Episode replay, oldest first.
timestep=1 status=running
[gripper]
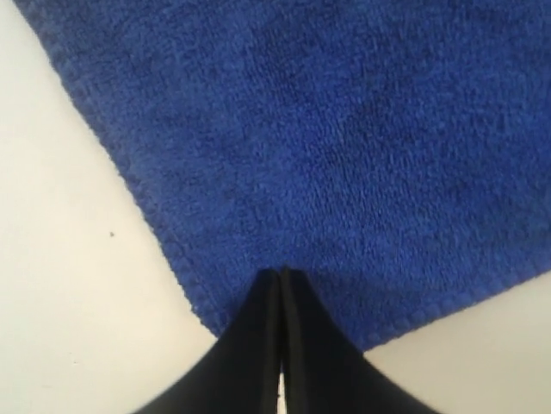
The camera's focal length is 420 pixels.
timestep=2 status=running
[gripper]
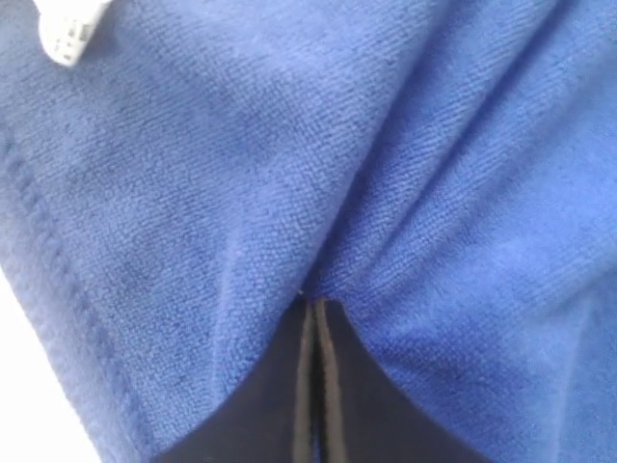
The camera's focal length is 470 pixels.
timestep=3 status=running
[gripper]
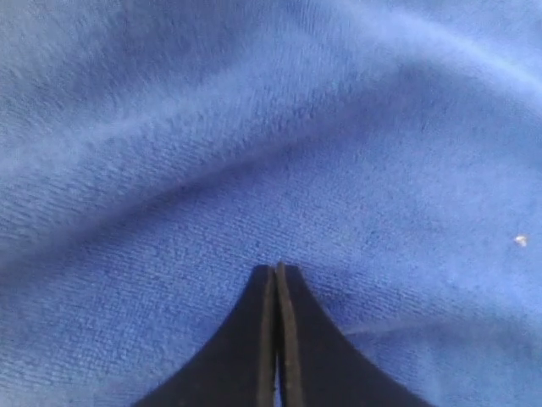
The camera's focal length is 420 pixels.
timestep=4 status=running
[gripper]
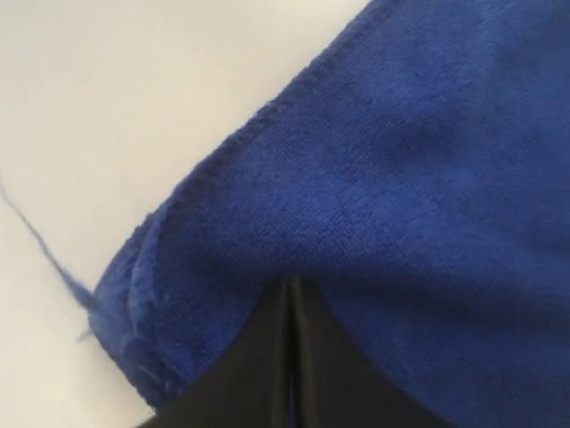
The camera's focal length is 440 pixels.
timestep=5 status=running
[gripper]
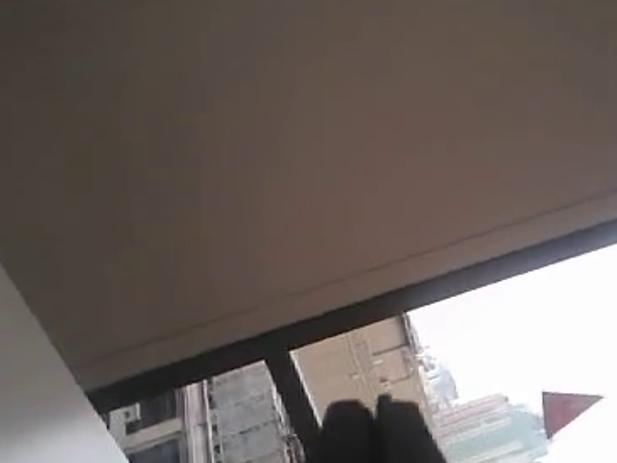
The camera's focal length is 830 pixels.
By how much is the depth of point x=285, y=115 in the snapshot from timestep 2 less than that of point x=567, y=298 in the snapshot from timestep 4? 2.8 centimetres
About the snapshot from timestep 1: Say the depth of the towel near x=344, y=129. roughly 11.4 centimetres
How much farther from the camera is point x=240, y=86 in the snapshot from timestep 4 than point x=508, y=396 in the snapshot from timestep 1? 3.0 centimetres
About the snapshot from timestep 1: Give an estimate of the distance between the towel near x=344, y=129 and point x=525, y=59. roughly 4.8 centimetres
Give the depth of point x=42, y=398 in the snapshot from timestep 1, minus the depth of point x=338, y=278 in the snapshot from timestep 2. 2.7 centimetres
